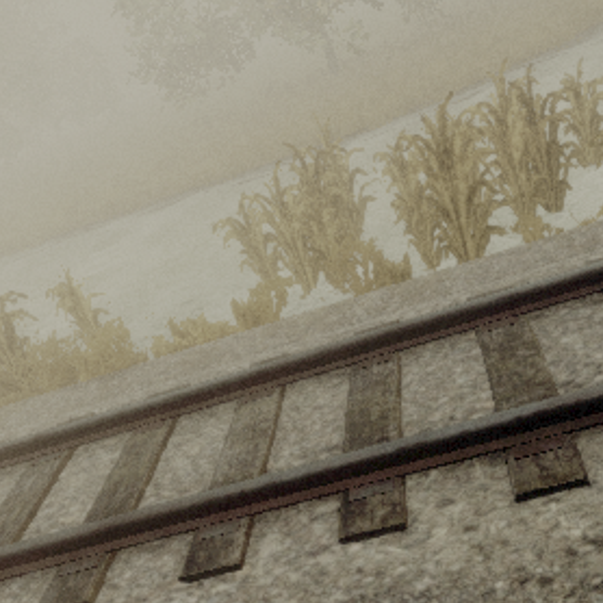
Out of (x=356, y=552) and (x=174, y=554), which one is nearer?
(x=356, y=552)

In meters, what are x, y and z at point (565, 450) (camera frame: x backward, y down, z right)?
(-3.62, 0.82, 1.45)

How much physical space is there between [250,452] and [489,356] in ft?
5.97

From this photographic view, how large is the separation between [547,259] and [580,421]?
283cm

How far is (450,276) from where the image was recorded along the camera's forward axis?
6748 mm

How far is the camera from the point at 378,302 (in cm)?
686

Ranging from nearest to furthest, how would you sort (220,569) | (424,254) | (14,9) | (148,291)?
(220,569) → (424,254) → (148,291) → (14,9)

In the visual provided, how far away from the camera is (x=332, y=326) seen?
22.2 ft

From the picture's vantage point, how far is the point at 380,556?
3543 millimetres

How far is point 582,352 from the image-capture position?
447 cm

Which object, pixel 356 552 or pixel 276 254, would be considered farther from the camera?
pixel 276 254

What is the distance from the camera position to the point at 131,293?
13.4 metres

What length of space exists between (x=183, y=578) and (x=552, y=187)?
22.2 feet

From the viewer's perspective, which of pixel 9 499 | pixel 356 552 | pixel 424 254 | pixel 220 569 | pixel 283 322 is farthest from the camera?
pixel 424 254

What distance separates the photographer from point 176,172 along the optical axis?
20.5 m

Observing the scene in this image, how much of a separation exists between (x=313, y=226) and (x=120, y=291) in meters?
6.21

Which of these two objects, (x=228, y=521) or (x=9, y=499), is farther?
(x=9, y=499)

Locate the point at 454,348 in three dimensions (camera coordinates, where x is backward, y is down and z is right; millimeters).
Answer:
(-5184, 372, 1178)

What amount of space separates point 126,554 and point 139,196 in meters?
17.1

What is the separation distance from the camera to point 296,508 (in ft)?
13.7

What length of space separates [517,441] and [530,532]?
2.10 ft
